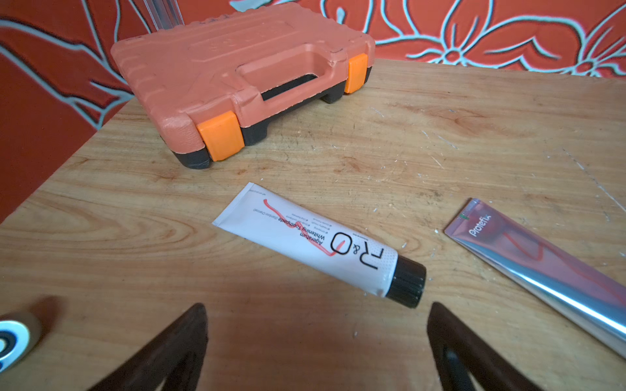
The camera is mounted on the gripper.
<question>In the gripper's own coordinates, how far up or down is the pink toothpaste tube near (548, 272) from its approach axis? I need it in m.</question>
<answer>down by 0.03</answer>
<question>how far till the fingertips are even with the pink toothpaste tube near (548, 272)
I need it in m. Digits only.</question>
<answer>0.05</answer>
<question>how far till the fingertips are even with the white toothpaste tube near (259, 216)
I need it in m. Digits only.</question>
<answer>0.09</answer>
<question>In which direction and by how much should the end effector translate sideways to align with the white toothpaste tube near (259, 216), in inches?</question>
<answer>left by 2</answer>
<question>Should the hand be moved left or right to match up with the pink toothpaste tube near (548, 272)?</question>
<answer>right</answer>
